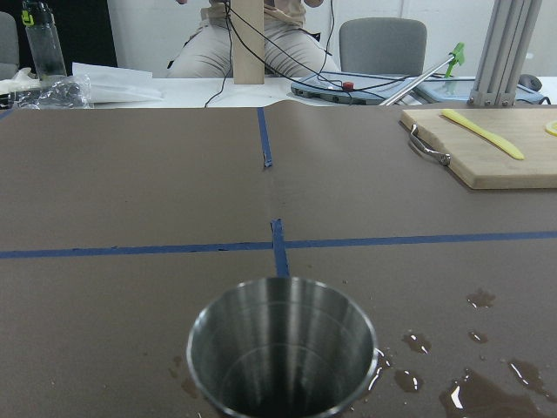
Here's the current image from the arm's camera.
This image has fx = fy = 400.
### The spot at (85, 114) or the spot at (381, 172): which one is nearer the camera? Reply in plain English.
The spot at (381, 172), by the look of it.

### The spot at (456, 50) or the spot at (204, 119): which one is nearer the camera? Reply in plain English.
The spot at (204, 119), by the look of it.

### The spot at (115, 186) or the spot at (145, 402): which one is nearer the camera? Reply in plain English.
The spot at (145, 402), by the look of it.

